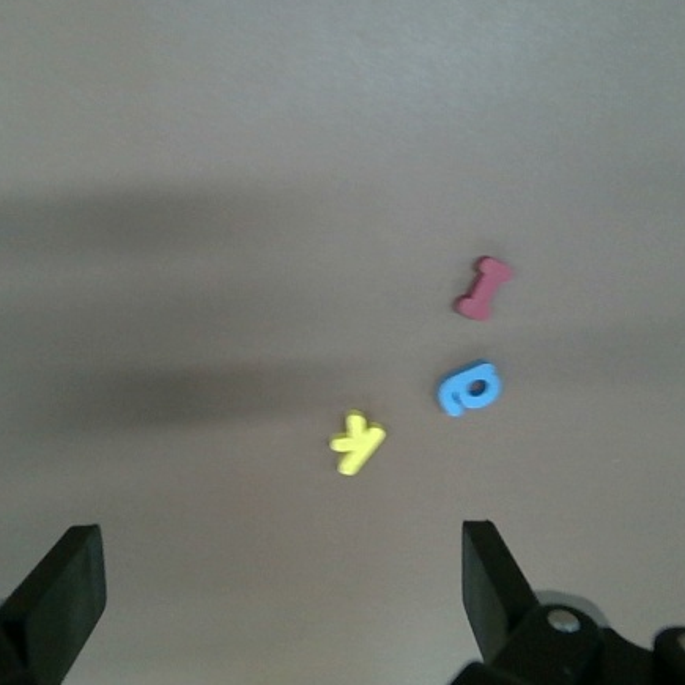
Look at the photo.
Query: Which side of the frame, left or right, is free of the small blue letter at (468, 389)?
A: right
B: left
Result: B
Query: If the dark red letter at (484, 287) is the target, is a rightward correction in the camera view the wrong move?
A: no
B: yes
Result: A
